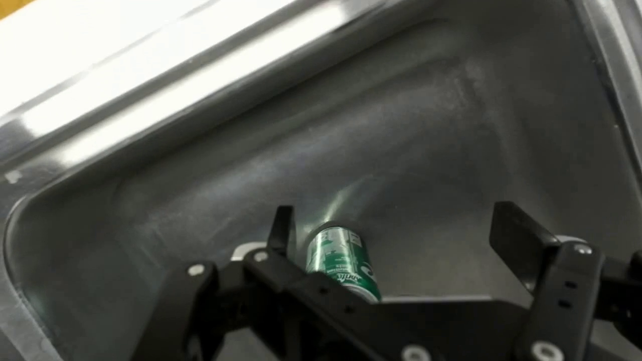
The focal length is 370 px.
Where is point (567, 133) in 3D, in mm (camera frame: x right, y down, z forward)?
(161, -28, 243)

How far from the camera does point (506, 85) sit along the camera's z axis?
282 mm

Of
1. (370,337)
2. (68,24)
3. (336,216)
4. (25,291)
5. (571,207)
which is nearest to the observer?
(370,337)

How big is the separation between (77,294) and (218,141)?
0.502 ft

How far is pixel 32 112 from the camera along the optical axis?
0.192 metres

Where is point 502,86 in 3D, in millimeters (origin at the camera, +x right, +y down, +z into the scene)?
(140, -70, 287)

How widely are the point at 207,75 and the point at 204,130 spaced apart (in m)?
0.098

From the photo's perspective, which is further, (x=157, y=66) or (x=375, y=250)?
(x=375, y=250)

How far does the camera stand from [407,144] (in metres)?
0.325

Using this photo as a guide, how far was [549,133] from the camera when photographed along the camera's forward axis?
0.260m

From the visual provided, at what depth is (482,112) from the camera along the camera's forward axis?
312 millimetres

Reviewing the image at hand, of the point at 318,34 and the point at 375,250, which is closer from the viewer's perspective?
the point at 318,34

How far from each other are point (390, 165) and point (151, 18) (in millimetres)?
218

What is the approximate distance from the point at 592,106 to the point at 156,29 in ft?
0.796

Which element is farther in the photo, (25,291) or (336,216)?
(336,216)

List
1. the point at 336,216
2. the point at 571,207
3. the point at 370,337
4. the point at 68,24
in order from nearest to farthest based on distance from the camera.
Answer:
the point at 370,337 → the point at 68,24 → the point at 571,207 → the point at 336,216

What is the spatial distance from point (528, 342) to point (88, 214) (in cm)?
30.6

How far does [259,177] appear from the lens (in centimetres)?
33.3

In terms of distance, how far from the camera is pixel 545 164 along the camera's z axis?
0.288 metres

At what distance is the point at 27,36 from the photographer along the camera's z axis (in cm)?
18.8

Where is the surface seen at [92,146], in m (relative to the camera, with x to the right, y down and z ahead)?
(-0.129, -0.017, 0.204)

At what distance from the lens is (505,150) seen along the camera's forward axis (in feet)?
1.047

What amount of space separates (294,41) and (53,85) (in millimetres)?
129
